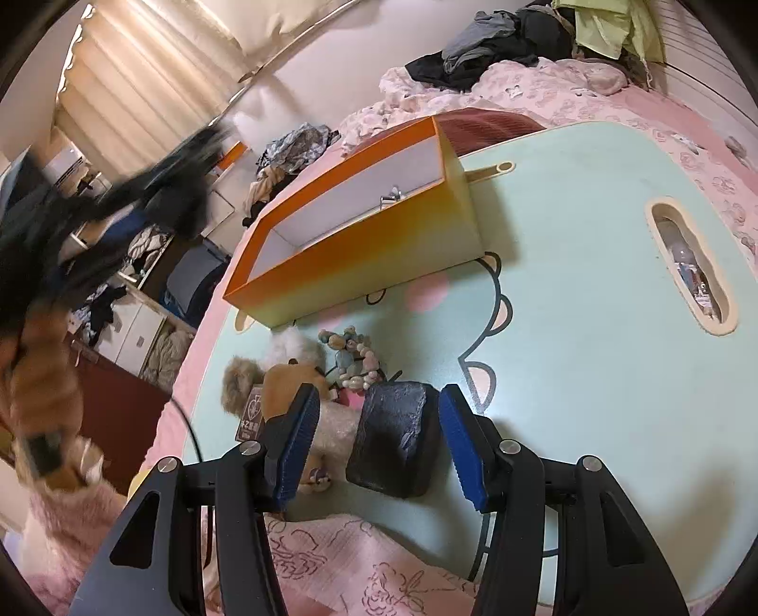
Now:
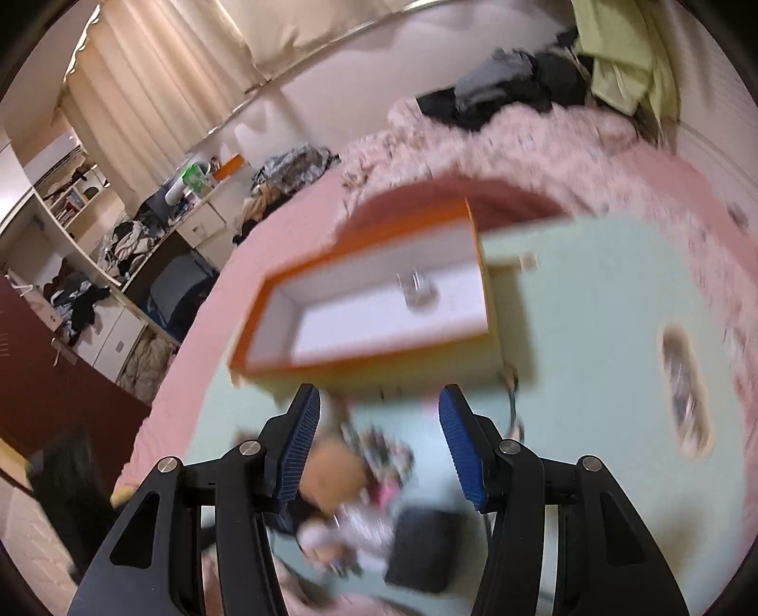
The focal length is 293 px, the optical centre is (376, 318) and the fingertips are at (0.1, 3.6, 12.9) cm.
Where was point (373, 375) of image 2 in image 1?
[358, 275]
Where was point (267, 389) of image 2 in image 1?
[266, 325]
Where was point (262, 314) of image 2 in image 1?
[258, 251]
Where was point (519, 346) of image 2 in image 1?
[500, 236]
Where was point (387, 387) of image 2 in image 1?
[372, 292]
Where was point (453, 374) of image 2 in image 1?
[433, 265]
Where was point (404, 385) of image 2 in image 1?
[388, 285]
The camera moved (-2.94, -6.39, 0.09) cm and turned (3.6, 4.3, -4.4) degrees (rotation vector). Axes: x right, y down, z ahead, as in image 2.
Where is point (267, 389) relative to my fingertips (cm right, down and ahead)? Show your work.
In image 1: (266, 325)
Lens distortion: too large to triangulate
Depth by eye ≈ 27.9 cm
Right of the camera ≈ -11.2 cm
Down from the camera ≈ 7.4 cm
Offset = (right, down, depth) − fingertips = (-11.2, 7.4, 27.9) − (0.1, 3.6, 12.9) = (-11.3, 3.8, 15.0) cm
Between the fingers? no
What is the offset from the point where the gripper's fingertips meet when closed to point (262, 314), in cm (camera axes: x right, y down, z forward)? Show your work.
In image 1: (258, 251)
Lens distortion: too large to triangulate
Depth by eye ≈ 31.0 cm
Right of the camera ≈ -12.8 cm
Down from the camera ≈ -0.4 cm
Offset = (right, down, depth) − fingertips = (-12.8, -0.4, 31.0) − (0.1, 3.6, 12.9) = (-12.9, -4.0, 18.1) cm
Between the fingers? no
